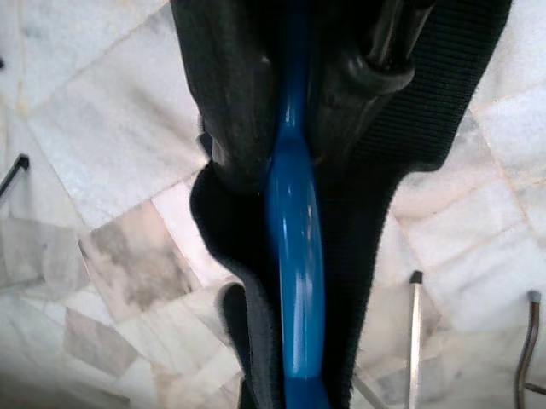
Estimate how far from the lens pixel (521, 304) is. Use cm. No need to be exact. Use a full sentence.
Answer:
Measured from the camera, pixel (521, 304) is 90 centimeters away.
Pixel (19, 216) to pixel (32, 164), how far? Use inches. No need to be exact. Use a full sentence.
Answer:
From pixel (19, 216) to pixel (32, 164) it is 7 inches.
